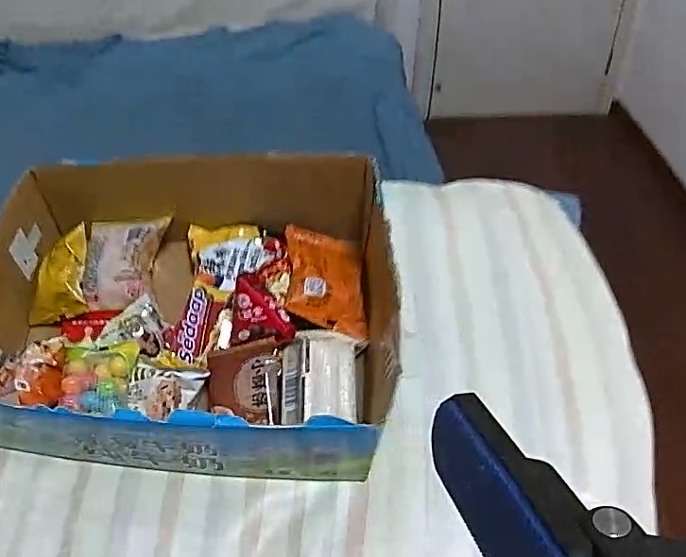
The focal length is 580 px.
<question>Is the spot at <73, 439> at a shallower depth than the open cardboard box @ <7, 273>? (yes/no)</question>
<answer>Yes.</answer>
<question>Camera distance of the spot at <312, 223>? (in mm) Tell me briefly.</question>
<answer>Estimated at 558 millimeters.</answer>
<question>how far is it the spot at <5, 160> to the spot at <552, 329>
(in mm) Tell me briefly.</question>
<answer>Approximately 1228 millimeters.</answer>
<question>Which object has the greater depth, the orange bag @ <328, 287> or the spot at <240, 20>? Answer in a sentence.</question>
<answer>The spot at <240, 20> is further away.</answer>
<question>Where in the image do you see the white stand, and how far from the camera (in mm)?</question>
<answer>I don't see any white stand in this image.</answer>
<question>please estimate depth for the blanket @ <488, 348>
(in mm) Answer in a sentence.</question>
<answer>The depth is 502 millimeters.</answer>
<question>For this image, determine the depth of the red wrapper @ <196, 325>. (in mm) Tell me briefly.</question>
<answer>Roughly 475 millimeters from the viewpoint.</answer>
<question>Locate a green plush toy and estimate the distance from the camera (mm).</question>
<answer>This image doesn't seem to have a green plush toy in it.</answer>
